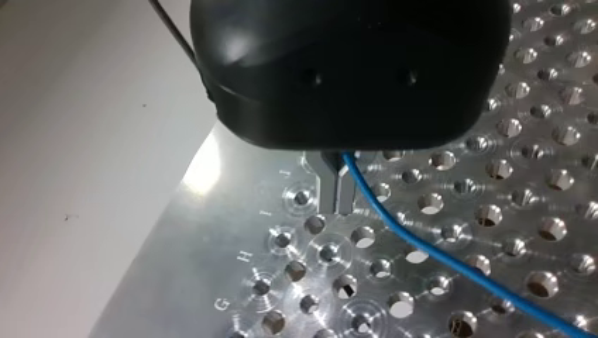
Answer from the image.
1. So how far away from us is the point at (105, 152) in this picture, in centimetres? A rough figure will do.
106 cm
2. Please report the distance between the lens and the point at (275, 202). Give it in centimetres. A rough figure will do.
18 cm
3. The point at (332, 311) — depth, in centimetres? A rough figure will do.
15 cm
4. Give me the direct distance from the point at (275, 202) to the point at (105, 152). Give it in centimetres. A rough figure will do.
101 cm
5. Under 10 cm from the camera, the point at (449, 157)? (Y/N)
N
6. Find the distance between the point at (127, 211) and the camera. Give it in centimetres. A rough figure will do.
95 cm
